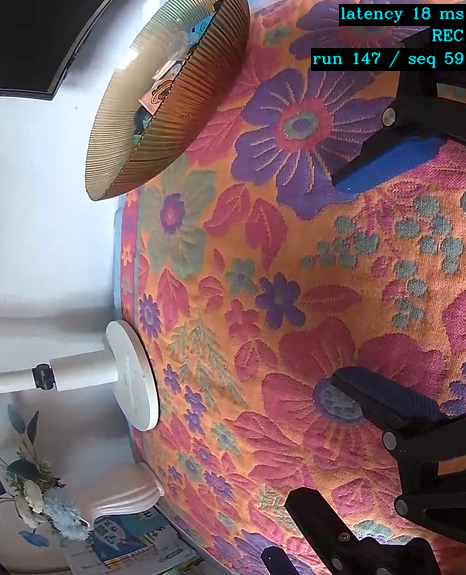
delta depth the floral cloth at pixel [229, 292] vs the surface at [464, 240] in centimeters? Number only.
11
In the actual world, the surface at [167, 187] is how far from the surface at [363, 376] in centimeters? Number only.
24
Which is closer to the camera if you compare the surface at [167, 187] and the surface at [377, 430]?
surface at [377, 430]
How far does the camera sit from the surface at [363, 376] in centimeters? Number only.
9
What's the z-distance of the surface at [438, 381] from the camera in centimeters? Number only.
8
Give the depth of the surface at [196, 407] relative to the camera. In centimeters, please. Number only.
22
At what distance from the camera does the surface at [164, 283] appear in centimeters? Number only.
25
